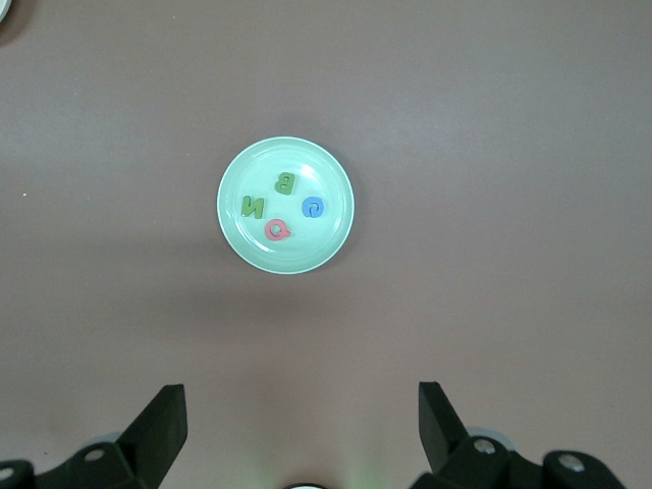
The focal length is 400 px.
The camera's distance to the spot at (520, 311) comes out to 61.0 cm.
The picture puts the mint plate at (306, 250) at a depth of 59.8 cm.
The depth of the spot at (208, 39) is 56.2 cm.
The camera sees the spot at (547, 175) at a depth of 57.6 cm.
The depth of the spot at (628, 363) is 61.8 cm.
